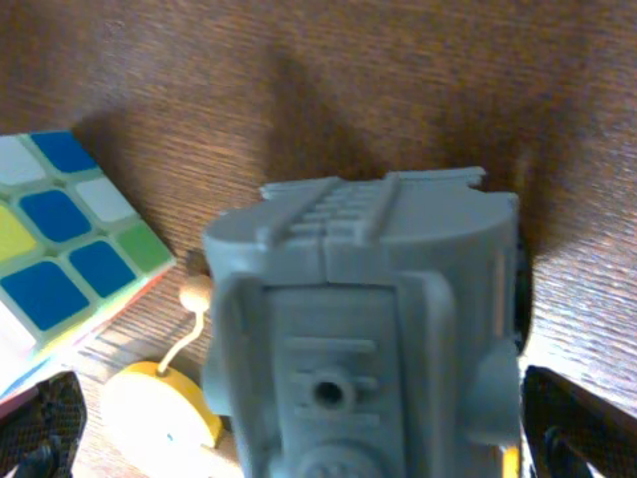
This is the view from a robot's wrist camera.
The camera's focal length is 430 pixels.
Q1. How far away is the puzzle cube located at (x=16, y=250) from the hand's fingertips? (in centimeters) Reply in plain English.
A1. The separation between the fingertips and the puzzle cube located at (x=16, y=250) measures 7.2 cm.

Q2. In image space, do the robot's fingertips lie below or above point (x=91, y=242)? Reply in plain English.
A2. In the shot, the robot's fingertips are below point (x=91, y=242).

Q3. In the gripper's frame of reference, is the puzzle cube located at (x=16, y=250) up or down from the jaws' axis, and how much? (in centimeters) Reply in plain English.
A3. In the tool frame, the vertical correction needed to align with the puzzle cube located at (x=16, y=250) is 2.6 cm up.

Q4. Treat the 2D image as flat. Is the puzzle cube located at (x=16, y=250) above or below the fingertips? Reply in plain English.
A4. In the 2D image, the puzzle cube located at (x=16, y=250) is above the fingertips.

